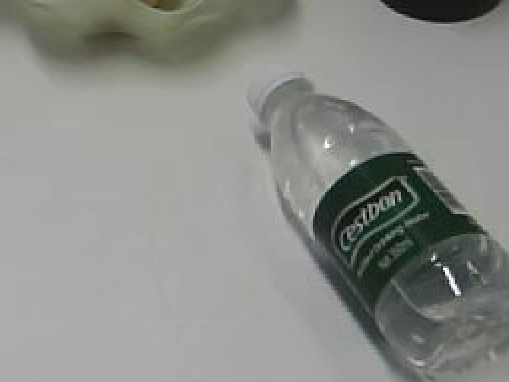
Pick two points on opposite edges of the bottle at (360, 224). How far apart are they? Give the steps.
True span ≈ 5.7 cm
Edges: (323, 253), (431, 173)
Span in the image = √((431 − 323)² + (253 − 173)²) = 134 px
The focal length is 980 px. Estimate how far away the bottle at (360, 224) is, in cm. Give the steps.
Depth = focal length × true span / span in the image = 980 × 5.7 / 134 = 41.7 cm
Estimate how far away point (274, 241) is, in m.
0.472
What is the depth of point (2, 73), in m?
0.569
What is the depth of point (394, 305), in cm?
40.1
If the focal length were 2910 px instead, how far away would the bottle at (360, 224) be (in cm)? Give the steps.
Depth = focal length × true span / span in the image = 2910 × 5.7 / 134 = 123.8 cm
